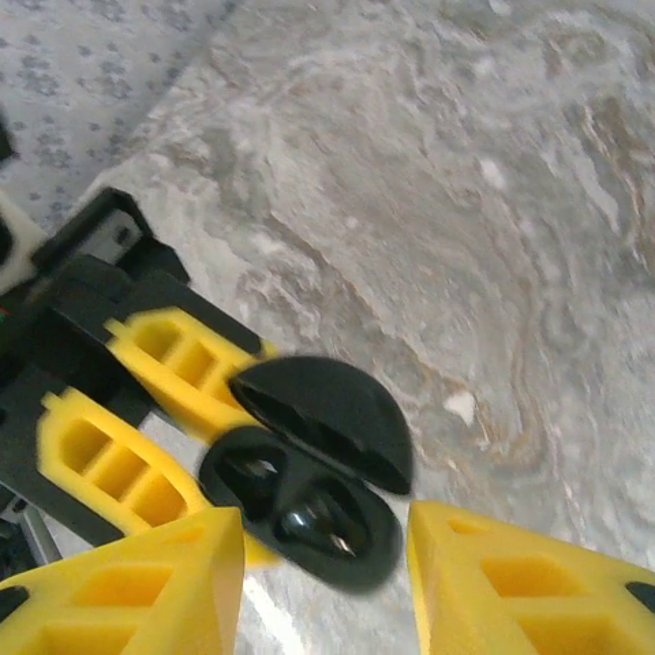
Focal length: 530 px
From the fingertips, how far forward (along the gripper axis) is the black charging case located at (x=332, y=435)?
The black charging case located at (x=332, y=435): 17mm.
